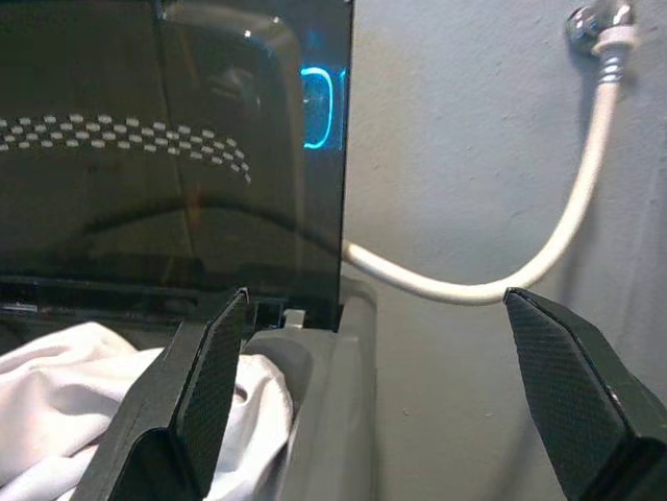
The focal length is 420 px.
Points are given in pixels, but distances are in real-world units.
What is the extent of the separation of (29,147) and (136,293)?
14.4cm

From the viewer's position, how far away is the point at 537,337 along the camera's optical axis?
96 millimetres

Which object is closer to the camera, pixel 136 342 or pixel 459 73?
pixel 136 342

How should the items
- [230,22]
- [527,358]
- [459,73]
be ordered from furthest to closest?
[459,73] > [230,22] > [527,358]

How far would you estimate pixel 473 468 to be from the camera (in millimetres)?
599

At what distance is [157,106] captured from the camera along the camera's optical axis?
32.1 cm

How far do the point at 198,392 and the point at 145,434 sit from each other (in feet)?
0.039

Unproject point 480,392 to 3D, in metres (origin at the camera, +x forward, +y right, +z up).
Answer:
(0.567, 0.197, -0.198)

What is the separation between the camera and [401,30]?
46.2 centimetres

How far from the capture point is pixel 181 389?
0.072 metres

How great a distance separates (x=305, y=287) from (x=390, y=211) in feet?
0.683

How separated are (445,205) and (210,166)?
292 millimetres

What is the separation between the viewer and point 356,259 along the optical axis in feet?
1.184

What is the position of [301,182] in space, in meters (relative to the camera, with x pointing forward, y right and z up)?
(0.324, -0.025, 0.048)

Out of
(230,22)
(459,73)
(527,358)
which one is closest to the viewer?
(527,358)

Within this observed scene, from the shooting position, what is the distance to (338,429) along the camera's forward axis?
215mm

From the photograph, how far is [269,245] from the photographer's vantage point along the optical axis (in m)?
0.339

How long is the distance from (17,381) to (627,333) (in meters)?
0.612

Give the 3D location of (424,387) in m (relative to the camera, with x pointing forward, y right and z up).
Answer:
(0.571, 0.123, -0.193)

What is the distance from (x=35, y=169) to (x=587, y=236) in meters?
0.576

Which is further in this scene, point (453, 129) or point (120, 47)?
point (453, 129)

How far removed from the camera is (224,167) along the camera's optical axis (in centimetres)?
32.9
